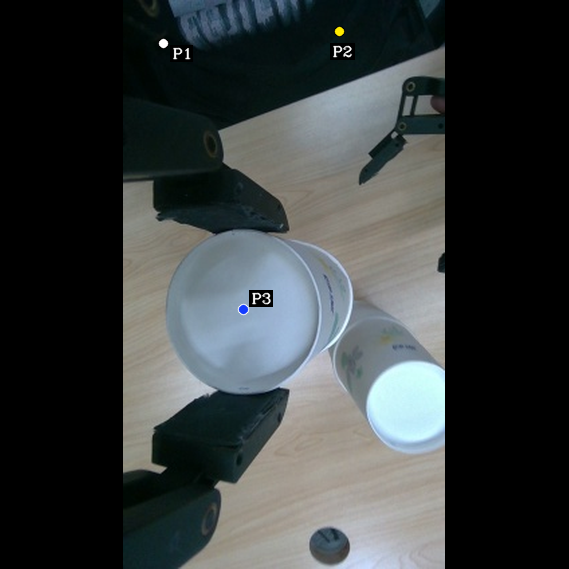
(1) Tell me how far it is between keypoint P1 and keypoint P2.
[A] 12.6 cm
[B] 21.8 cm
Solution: B
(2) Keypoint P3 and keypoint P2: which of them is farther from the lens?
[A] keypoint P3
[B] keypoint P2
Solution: B
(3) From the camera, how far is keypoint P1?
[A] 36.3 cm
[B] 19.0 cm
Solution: A
